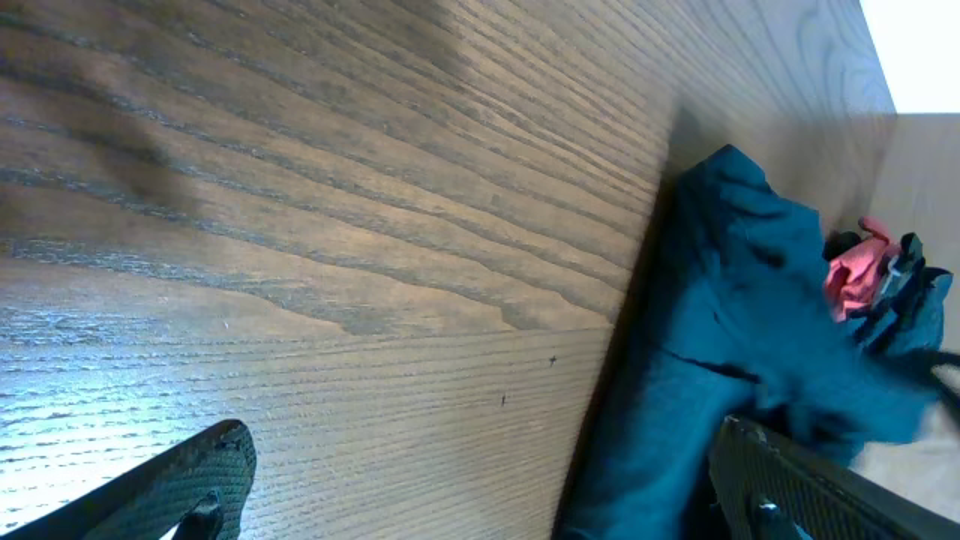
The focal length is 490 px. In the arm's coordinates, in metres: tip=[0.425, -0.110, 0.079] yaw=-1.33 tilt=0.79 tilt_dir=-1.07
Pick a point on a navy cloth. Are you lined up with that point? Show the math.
Navy cloth: at (741, 347)
Where the gripper would land if lowered vertically: (290, 321)
Offset right in the picture ≈ 0.230 m
Offset up in the picture ≈ -0.058 m
Picture right, in the arm's axes = (cos(yaw), sin(yaw)) = (cos(-1.33), sin(-1.33)) = (0.238, -0.971)
Picture up, in the arm's axes = (-sin(yaw), cos(yaw)) = (0.971, 0.238)
Move = offset right × picture right + offset up × picture up = 0.230 × (0.238, -0.971) + (-0.058) × (0.971, 0.238) = (-0.002, -0.237) m
Target = tip + move = (0.425, -0.110) + (-0.002, -0.237) = (0.423, -0.347) m
Length of the move = √((-0.002)² + (-0.237)²) = 0.237 m
Lined up (within 0.02 m)? 0.237 ≥ 0.02, so no
